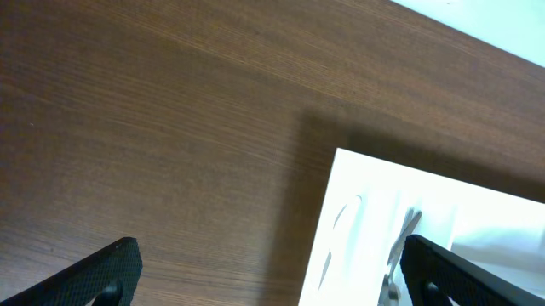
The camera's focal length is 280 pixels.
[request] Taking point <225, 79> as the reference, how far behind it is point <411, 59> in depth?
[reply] 51mm
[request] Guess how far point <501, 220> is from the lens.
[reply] 407mm
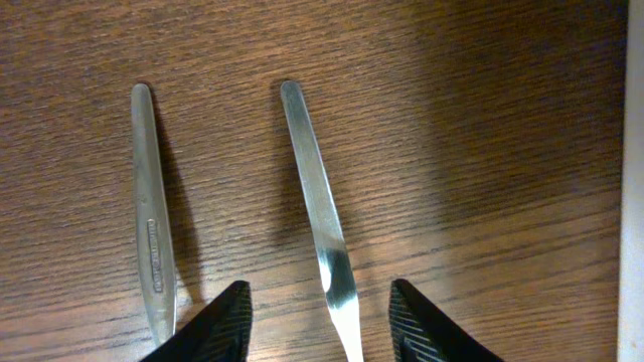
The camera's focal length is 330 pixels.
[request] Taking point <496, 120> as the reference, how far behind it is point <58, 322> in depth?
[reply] 21mm
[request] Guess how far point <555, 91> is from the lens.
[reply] 96mm
